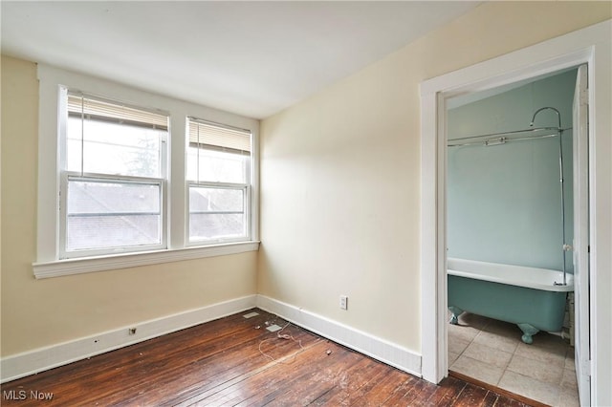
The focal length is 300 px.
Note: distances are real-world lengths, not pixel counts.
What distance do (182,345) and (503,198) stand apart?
12.1 ft

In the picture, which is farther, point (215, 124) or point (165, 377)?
point (215, 124)

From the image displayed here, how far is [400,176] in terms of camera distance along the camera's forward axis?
2227 millimetres

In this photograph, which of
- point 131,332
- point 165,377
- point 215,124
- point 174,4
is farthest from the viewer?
point 215,124

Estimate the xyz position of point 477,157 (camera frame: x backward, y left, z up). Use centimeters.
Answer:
(-369, -213, 58)

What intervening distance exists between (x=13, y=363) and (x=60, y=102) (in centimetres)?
192

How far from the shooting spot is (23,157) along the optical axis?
2.15 meters

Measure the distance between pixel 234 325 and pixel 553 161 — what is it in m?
3.70

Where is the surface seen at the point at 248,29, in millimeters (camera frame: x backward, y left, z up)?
(-1912, 372, 1123)

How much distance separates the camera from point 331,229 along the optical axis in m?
2.75

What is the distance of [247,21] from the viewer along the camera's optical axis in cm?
184

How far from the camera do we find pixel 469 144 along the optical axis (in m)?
3.76

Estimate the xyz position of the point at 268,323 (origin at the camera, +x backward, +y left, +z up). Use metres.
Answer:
(-3.06, 0.39, -1.23)

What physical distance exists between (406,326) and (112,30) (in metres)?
2.79

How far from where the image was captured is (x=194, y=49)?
6.88 feet

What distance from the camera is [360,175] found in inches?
98.2

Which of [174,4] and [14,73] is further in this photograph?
[14,73]

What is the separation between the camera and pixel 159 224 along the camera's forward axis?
2855 millimetres

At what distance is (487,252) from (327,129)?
8.12 feet

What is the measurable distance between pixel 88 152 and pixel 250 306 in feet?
7.33

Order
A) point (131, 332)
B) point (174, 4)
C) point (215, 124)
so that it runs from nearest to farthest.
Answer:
1. point (174, 4)
2. point (131, 332)
3. point (215, 124)

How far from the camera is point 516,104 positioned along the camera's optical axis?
133 inches
